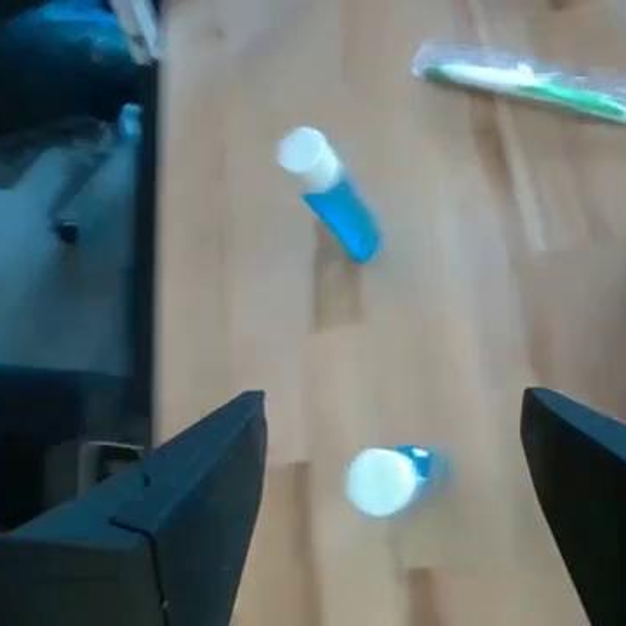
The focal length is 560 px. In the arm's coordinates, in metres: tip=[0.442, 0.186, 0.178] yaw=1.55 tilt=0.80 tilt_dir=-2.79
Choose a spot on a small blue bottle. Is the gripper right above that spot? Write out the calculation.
Small blue bottle: at (310, 162)
Going straight down, the gripper lands at: (506, 481)
Error right in the picture ≈ -0.061 m
Error up in the picture ≈ 0.128 m
Picture right, in the arm's axes = (cos(yaw), sin(yaw)) = (cos(1.55), sin(1.55)) = (0.021, 1.000)
Picture up, in the arm's axes = (-sin(yaw), cos(yaw)) = (-1.000, 0.021)
Move = error right × picture right + error up × picture up = -0.061 × (0.021, 1.000) + 0.128 × (-1.000, 0.021) = (-0.129, -0.058) m
New position = tip + move = (0.442, 0.186) + (-0.129, -0.058) = (0.313, 0.128) m
Distance to move = √((-0.129)² + (-0.058)²) = 0.141 m
Lined up (within 0.02 m)? 0.141 ≥ 0.02, so no
